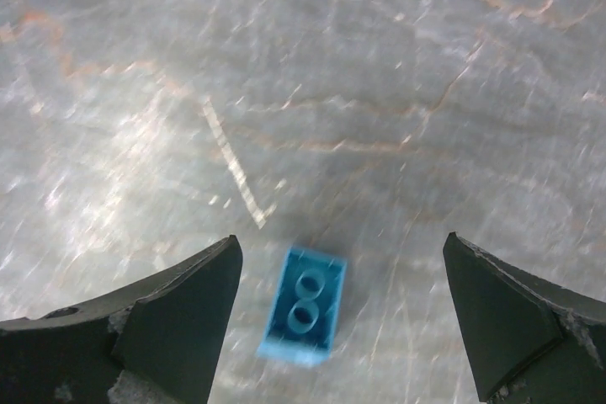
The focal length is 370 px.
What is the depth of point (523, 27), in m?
0.183
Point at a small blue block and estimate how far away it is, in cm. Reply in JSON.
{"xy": [299, 336], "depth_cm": 16.9}
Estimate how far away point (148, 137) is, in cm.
17.5
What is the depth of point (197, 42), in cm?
16.9
